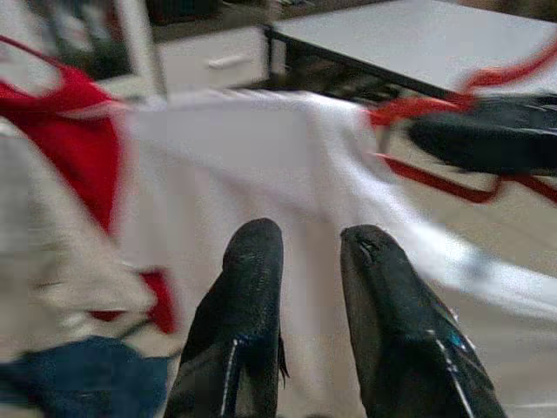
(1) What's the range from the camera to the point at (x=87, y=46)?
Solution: 1016 millimetres
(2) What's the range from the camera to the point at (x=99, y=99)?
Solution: 432 millimetres
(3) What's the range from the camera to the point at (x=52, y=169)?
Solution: 449 millimetres
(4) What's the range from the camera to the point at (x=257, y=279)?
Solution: 69 millimetres
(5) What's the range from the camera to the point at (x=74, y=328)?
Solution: 975 millimetres
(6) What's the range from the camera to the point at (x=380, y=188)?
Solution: 180 millimetres
